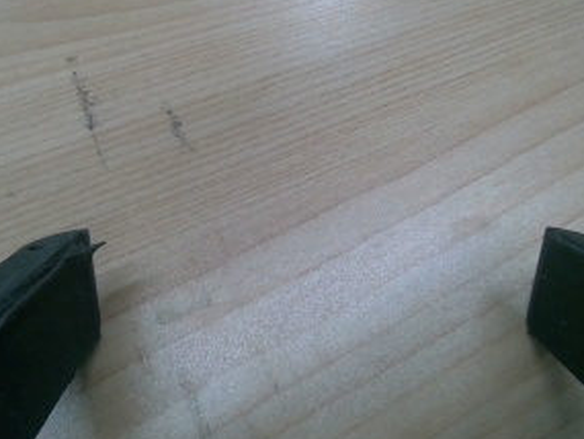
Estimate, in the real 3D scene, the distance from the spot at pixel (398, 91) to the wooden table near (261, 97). 4 centimeters
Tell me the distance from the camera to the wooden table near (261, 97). 13 centimeters
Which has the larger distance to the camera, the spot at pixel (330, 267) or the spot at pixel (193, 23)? The spot at pixel (193, 23)
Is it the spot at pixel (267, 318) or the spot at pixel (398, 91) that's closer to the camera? The spot at pixel (267, 318)
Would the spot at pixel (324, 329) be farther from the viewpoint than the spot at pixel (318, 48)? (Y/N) N
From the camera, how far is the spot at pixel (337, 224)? 11 centimeters
